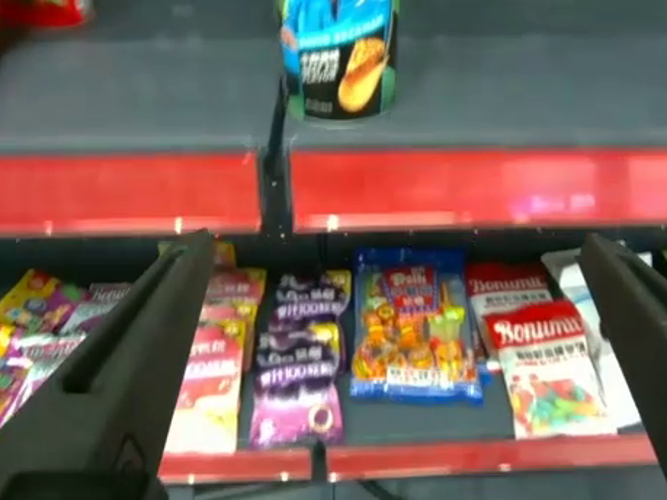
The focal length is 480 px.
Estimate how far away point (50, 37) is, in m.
0.350
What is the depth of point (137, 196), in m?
0.256
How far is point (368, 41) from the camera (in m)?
0.233
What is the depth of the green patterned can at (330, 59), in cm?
24.9
